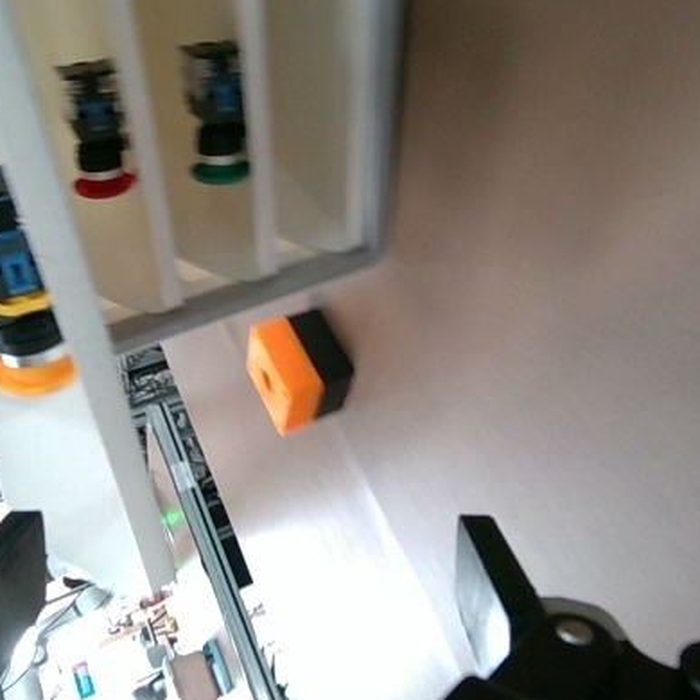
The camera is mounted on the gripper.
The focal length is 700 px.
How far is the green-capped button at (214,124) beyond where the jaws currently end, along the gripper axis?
The green-capped button at (214,124): 25 centimetres.

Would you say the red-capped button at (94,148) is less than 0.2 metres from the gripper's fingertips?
No

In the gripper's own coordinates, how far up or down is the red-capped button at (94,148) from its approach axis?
The up/down offset of the red-capped button at (94,148) from the tool axis, in gripper coordinates, is 12 centimetres up.

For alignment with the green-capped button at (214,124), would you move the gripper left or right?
I'd say left.

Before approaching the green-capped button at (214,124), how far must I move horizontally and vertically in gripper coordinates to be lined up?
Move the gripper 4 centimetres to the left and 14 centimetres up.

